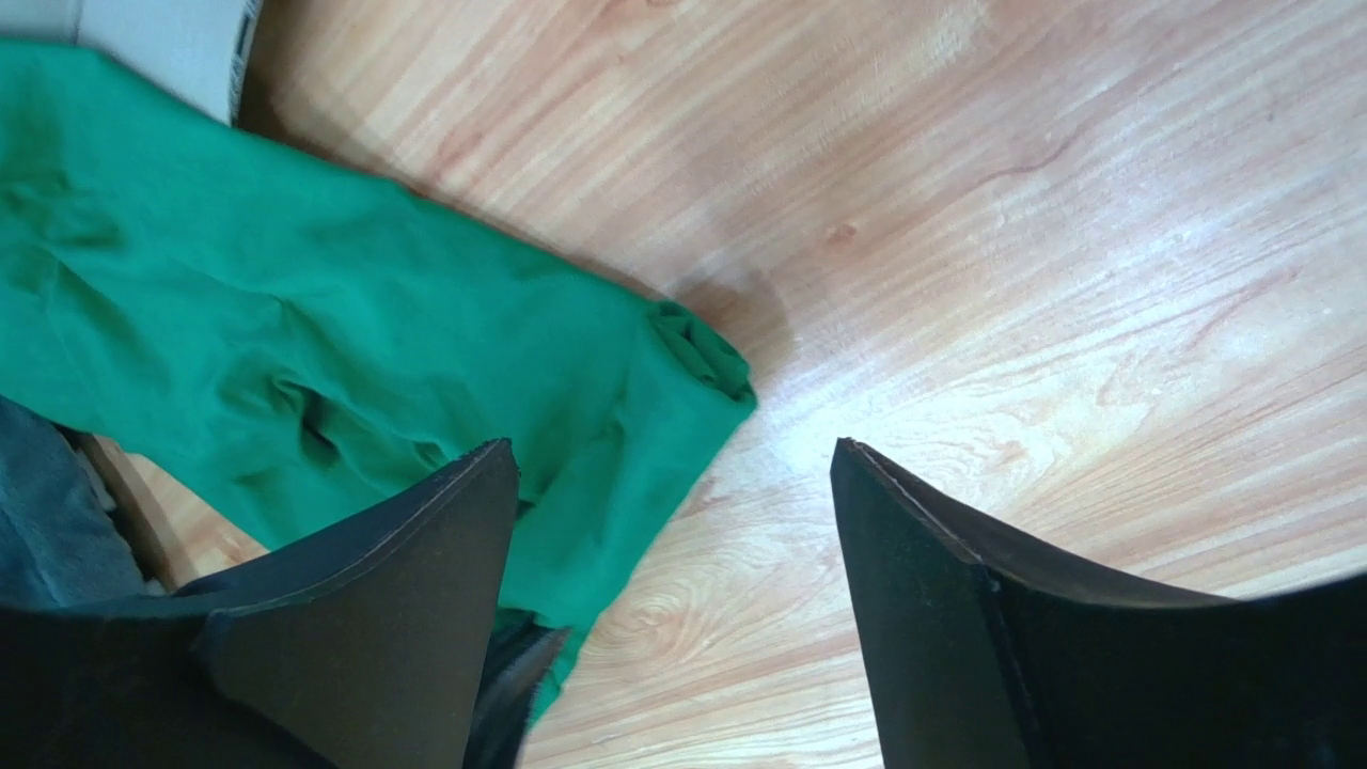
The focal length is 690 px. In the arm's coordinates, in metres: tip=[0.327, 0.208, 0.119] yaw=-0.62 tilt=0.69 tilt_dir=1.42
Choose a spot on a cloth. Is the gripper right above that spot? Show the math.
Cloth: pixel (272, 322)
Where the gripper would land: (779, 354)
Error right in the picture ≈ -0.218 m
Error up in the picture ≈ 0.003 m
Picture right, in the arm's axes = (cos(yaw), sin(yaw)) = (cos(-0.62), sin(-0.62)) = (0.814, -0.581)
Picture up, in the arm's axes = (-sin(yaw), cos(yaw)) = (0.581, 0.814)
Move = error right × picture right + error up × picture up = -0.218 × (0.814, -0.581) + 0.003 × (0.581, 0.814) = (-0.176, 0.129) m
Goal = tip + move = (0.327, 0.208) + (-0.176, 0.129) = (0.151, 0.337) m
Length of the move = √((-0.176)² + 0.129²) = 0.218 m
Lined up (within 0.02 m)? 0.218 ≥ 0.02, so no
